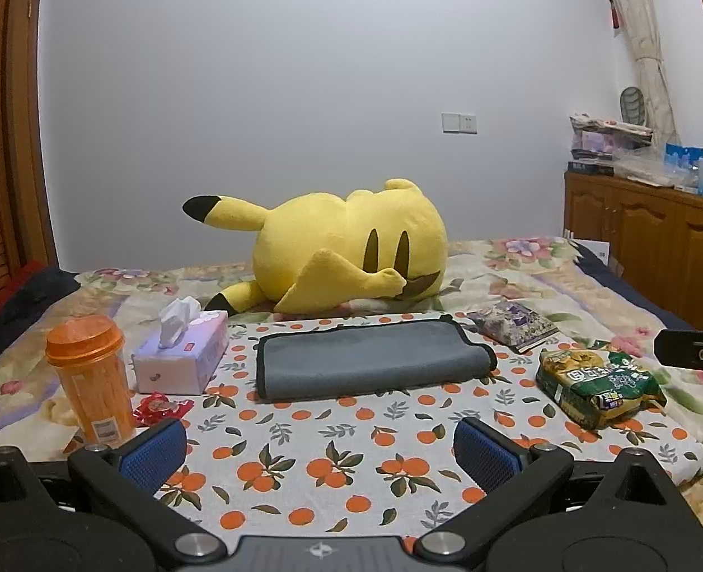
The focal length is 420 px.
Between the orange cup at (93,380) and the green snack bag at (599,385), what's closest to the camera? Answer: the orange cup
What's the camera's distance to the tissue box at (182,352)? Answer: around 0.46 m
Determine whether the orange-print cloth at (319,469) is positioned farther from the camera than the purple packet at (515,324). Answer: no
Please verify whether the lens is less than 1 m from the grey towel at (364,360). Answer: yes
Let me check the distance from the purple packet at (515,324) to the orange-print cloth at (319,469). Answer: around 0.39 m
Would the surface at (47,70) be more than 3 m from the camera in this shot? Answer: no
